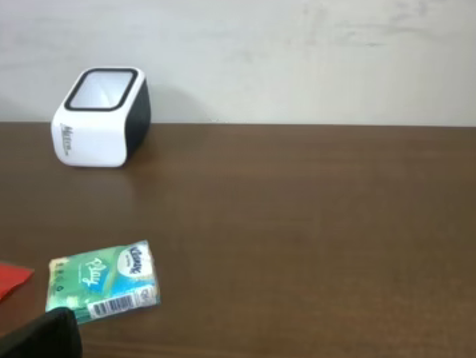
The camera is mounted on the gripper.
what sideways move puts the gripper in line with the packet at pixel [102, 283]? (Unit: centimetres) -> left by 13.5 cm
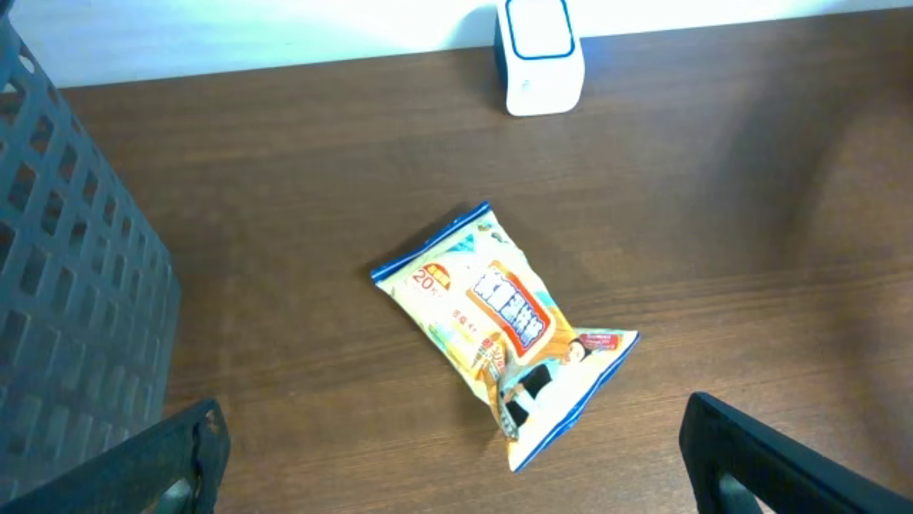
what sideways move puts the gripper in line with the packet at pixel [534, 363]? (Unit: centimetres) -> right by 6.0 cm
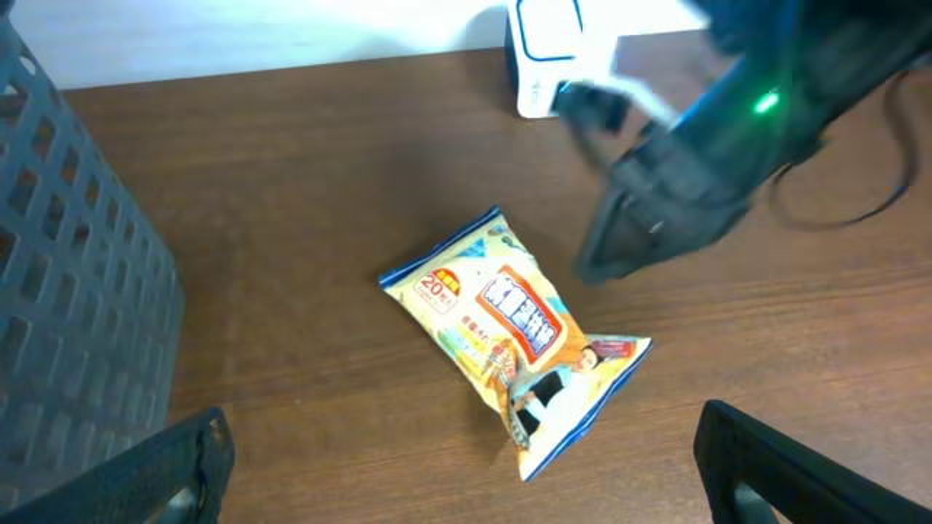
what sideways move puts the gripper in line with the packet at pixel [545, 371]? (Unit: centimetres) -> right by 6.0 cm
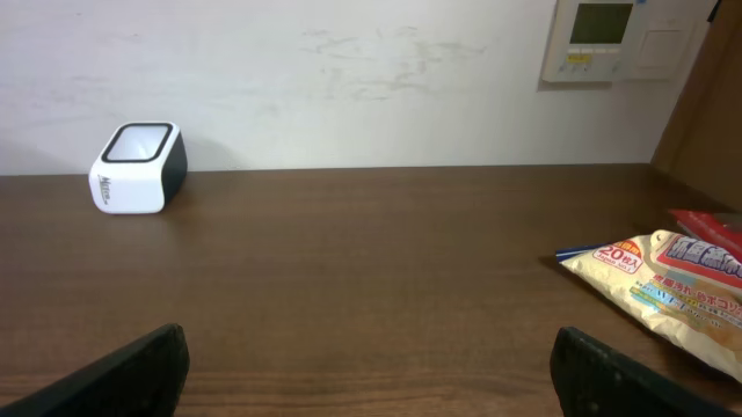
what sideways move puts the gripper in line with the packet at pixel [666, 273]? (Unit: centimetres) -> right by 26.4 cm
